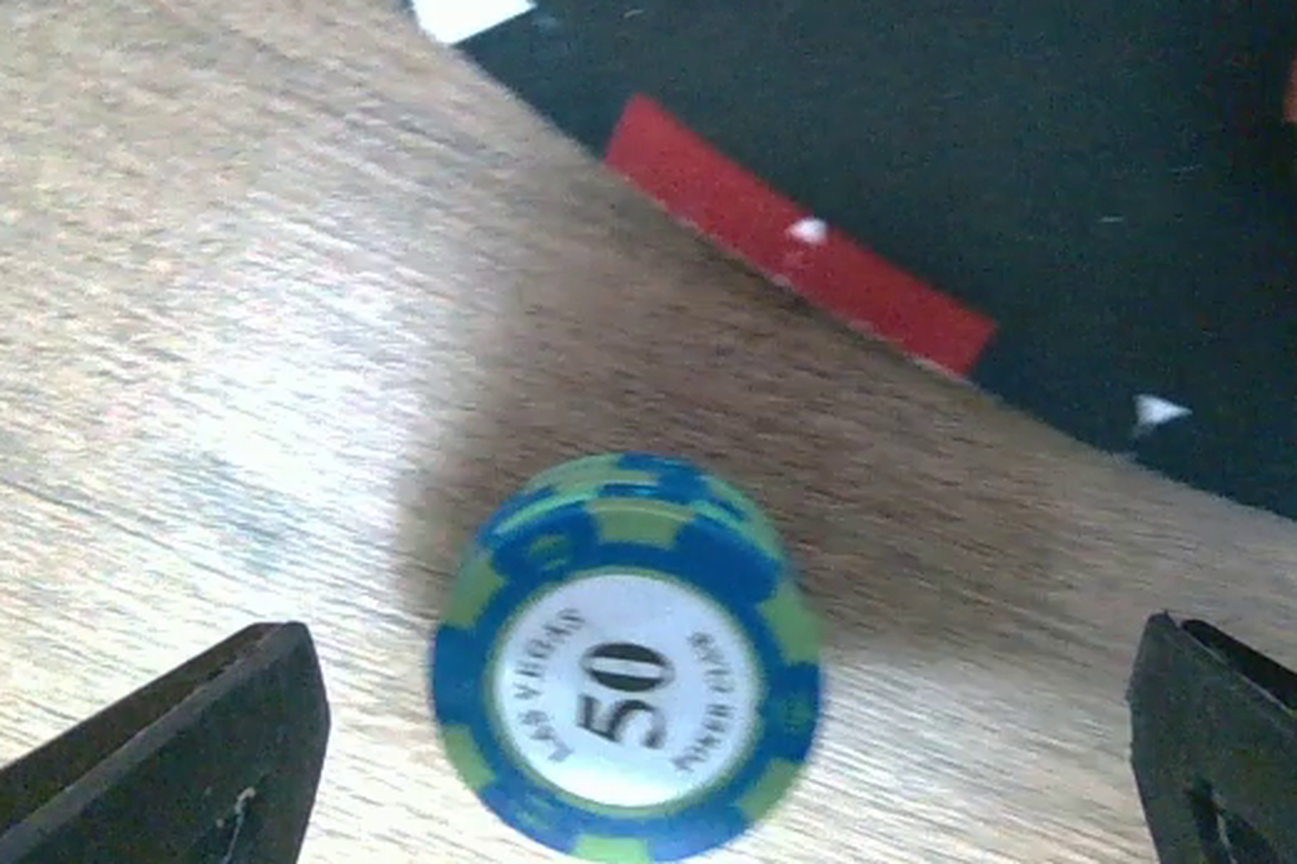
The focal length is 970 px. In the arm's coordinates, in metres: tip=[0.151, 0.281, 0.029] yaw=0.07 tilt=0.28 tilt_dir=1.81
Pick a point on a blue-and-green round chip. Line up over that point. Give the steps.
Blue-and-green round chip: at (628, 643)
Spot straight below the gripper: (725, 681)
Offset right in the image: about -0.010 m
Offset up in the image: about 0.004 m
Image right, in the arm's axes = (cos(yaw), sin(yaw)) = (cos(0.07), sin(0.07)) = (0.998, 0.070)
Image up, in the arm's axes = (-sin(yaw), cos(yaw)) = (-0.070, 0.998)
Move = offset right * image right + offset up * image up = -0.010 * (0.998, 0.070) + 0.004 * (-0.070, 0.998) = (-0.010, 0.003) m
Target = tip + move = (0.151, 0.281) + (-0.010, 0.003) = (0.141, 0.284) m
Distance to move = sqrt((-0.010)^2 + 0.003^2) = 0.010 m
Lined up before the move (within 0.02 m)? 0.010 < 0.02, so yes
